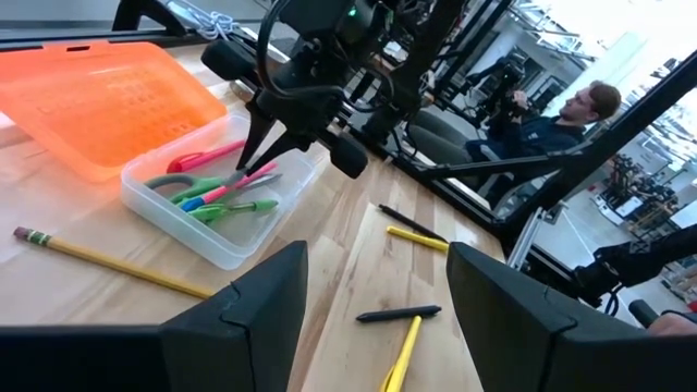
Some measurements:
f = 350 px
> Determine the lateral and vertical displacement of the end effector required to align it with the yellow pen at [403, 358] in the gripper frame. Use cm.
4.2 right and 21.8 down
> Give me the side offset to the pink pen at [190, 161], measured from the fingertips. Use cm.
18.6 left
> How far forward of the tool tip is the pink pen at [190, 161], along the tool axis in cm? Number only.
27.5
> How far are the tips of the gripper jaws from the yellow pencil at [27, 234] in cm? Number only.
27.3
